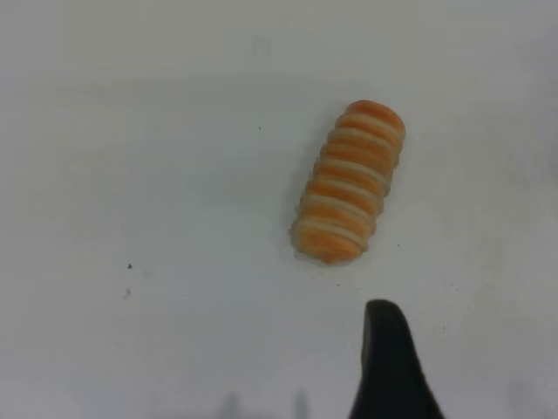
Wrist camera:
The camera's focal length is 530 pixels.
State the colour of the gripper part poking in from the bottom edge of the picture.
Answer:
The gripper part is black.
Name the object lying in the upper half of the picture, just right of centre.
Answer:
A bread roll
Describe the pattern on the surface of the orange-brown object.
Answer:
Pale crosswise bands
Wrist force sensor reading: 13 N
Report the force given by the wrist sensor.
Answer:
The wrist sensor reads 13 N.
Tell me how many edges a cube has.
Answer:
A cube has twelve edges.
How far is the surface at (171, 343) from me, looking through this camera in centimetres?
Answer:
37.5 cm
How much is the distance from the bread seen at (349, 181) to the surface at (287, 230) in centimetres?
Answer:
6.7 cm
Which is nearer to us in this shot, the surface at (405, 247) or the surface at (7, 387)?
Answer:
the surface at (7, 387)
